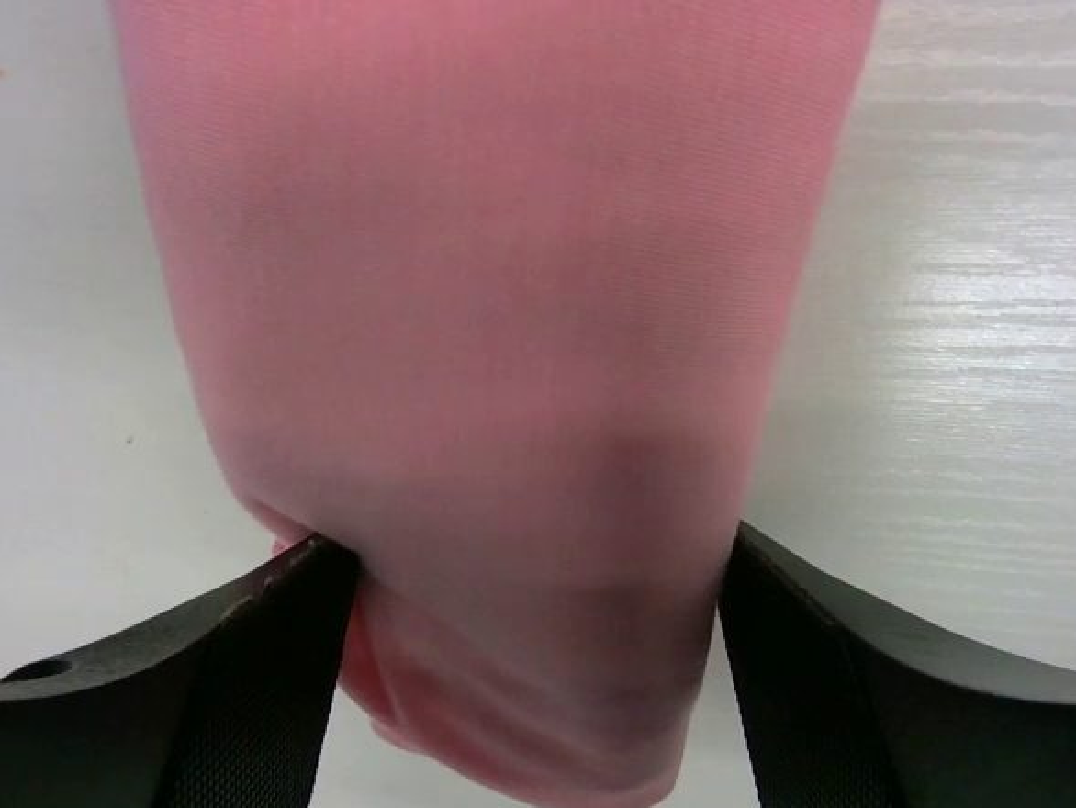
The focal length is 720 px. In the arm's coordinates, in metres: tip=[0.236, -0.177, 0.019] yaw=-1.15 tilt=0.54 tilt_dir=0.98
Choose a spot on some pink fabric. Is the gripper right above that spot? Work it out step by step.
Pink fabric: at (483, 243)
Where the gripper would land: (529, 533)
Offset right in the image: about 0.005 m, after correcting for the viewing angle (in raw pixels, the point is left of the landing spot)
Offset up in the image: about 0.065 m
Image right, in the arm's axes = (cos(yaw), sin(yaw)) = (cos(-1.15), sin(-1.15)) = (0.408, -0.913)
Image up, in the arm's axes = (-sin(yaw), cos(yaw)) = (0.913, 0.408)
Move = offset right * image right + offset up * image up = 0.005 * (0.408, -0.913) + 0.065 * (0.913, 0.408) = (0.061, 0.022) m
Target = tip + move = (0.236, -0.177) + (0.061, 0.022) = (0.297, -0.155) m
Length of the move = sqrt(0.061^2 + 0.022^2) = 0.065 m
Lined up (within 0.02 m)? 0.065 >= 0.02, so no
